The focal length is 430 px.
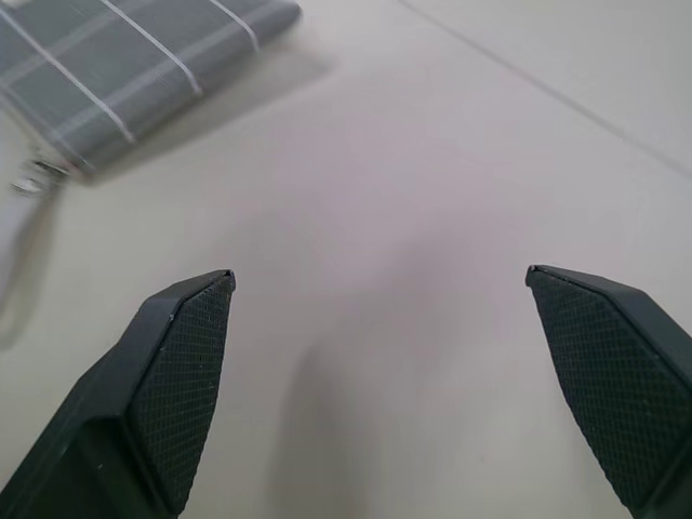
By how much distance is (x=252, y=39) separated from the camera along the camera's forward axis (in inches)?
7.83

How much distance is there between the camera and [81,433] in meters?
0.053

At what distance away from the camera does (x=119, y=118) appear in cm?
17.2

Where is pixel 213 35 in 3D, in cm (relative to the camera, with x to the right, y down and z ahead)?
(-5.8, -10.2, 19.4)

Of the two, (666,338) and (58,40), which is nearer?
(666,338)

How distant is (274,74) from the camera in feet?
0.696

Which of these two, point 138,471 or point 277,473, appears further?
point 277,473

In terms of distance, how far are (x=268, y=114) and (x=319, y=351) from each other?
0.120m

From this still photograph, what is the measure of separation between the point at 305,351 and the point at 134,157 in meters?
0.121

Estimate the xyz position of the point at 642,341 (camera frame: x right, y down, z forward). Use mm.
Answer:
(46, 13, 64)

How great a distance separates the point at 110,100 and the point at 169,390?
15.6 centimetres

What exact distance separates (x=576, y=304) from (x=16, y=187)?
203 millimetres

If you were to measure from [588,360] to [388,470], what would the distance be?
6.4 centimetres

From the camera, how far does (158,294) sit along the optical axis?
7.8 centimetres

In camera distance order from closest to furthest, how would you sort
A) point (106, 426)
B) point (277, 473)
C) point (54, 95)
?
point (106, 426), point (277, 473), point (54, 95)

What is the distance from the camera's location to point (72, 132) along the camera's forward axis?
164 mm

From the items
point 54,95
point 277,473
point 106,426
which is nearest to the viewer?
point 106,426

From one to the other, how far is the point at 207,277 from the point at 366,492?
2.82 inches

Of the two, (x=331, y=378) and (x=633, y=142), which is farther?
(x=633, y=142)

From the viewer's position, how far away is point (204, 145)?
19.1 cm

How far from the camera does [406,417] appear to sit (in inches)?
4.83

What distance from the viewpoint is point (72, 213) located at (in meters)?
0.168

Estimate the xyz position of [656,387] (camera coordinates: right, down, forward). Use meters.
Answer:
(0.046, 0.019, 0.061)
